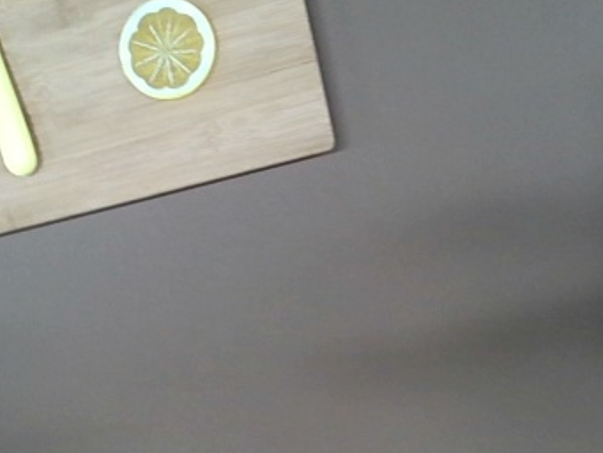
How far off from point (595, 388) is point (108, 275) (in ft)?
1.088

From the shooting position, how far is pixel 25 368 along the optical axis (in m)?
0.472

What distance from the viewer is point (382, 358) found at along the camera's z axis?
1.500 feet

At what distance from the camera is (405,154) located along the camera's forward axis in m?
0.440

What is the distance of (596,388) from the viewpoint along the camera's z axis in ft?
1.483

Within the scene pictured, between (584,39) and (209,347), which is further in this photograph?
(209,347)

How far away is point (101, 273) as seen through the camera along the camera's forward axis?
0.460 meters

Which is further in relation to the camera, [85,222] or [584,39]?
[85,222]

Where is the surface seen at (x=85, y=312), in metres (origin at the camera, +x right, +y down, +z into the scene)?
(-0.150, 0.060, 0.464)

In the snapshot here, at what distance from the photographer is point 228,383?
46.5 cm

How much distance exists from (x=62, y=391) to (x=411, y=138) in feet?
0.972

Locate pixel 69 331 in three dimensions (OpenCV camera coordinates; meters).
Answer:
(-0.163, 0.074, 0.466)

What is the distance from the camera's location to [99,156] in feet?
1.429

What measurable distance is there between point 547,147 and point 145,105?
0.811 ft

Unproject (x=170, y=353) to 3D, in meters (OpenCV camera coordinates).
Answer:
(-0.091, 0.088, 0.464)

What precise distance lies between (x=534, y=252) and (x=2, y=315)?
362 mm

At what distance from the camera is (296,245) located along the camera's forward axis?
45.0 centimetres

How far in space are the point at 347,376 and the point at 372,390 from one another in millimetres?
19

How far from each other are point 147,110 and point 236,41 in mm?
68

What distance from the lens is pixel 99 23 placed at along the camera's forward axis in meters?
0.425
